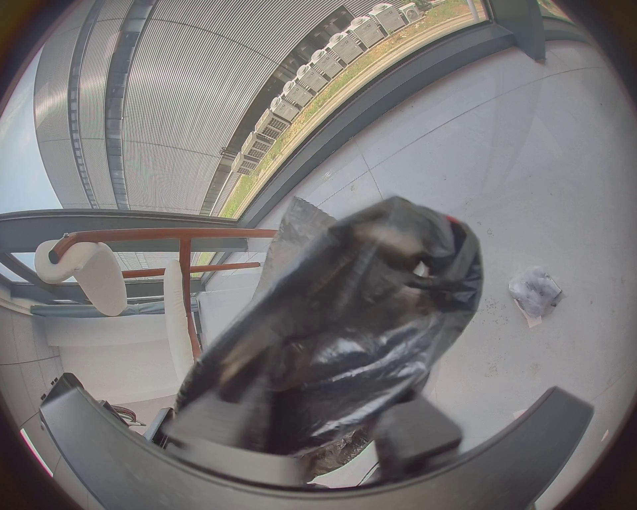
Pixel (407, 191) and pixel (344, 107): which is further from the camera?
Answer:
Pixel (344, 107).
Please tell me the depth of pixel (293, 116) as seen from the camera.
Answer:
48.1 cm.
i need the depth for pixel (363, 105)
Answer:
38.9 cm.
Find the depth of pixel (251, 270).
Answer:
96.0 cm.
